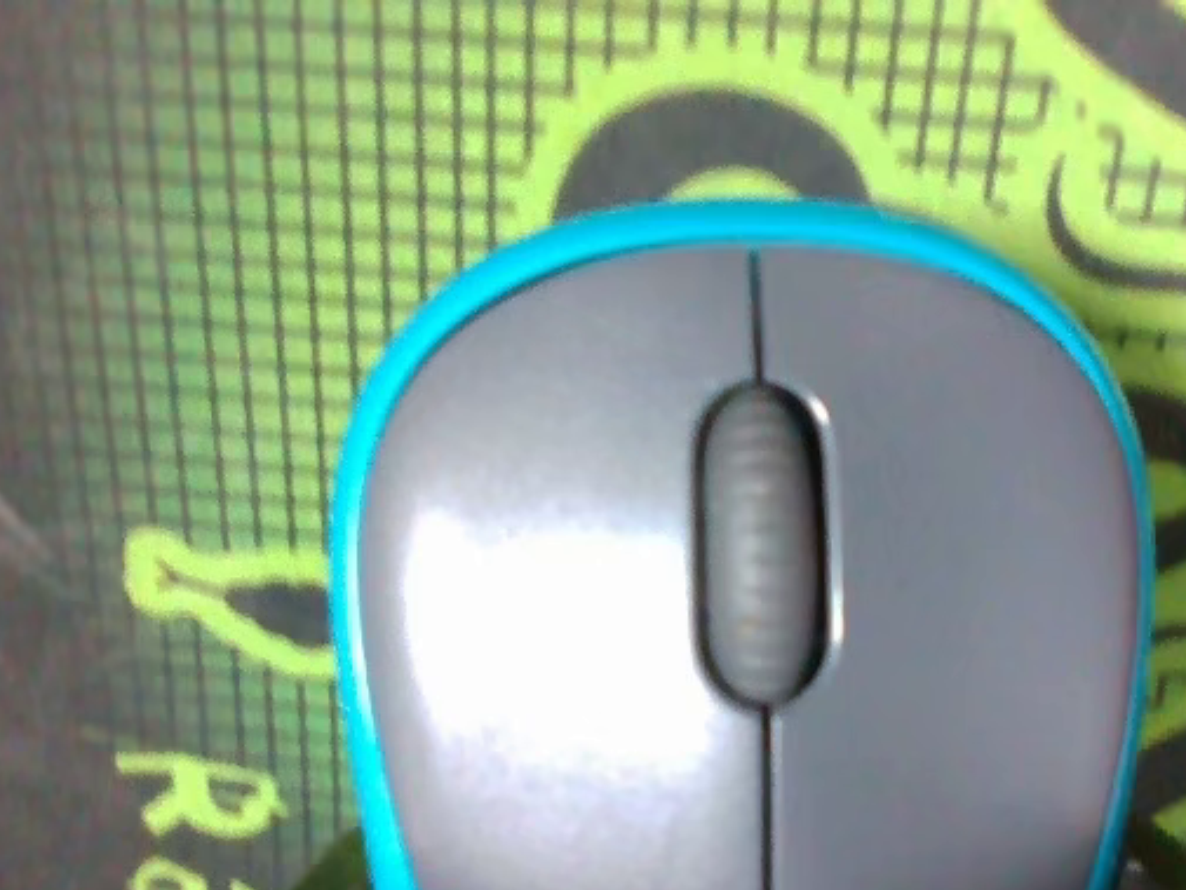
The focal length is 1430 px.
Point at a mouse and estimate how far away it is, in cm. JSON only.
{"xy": [745, 550], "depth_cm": 9.4}
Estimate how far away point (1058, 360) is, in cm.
9.7
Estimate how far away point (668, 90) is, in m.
0.136
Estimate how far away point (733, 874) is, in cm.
9.7
